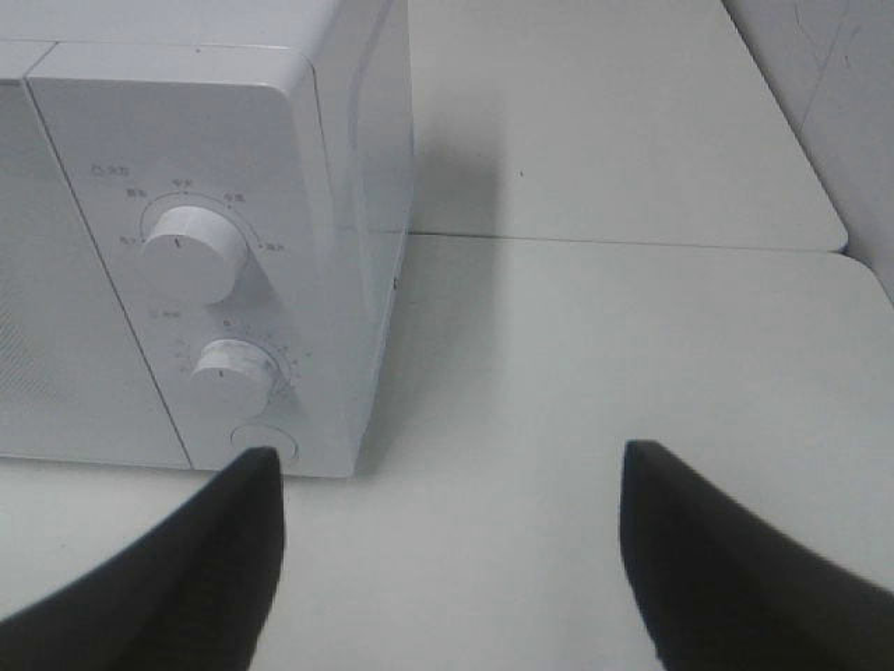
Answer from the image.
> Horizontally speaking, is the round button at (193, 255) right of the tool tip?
no
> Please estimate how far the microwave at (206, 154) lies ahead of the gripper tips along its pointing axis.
about 15.8cm
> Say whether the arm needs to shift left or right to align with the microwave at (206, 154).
left
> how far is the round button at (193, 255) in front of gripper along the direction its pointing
about 15.7cm
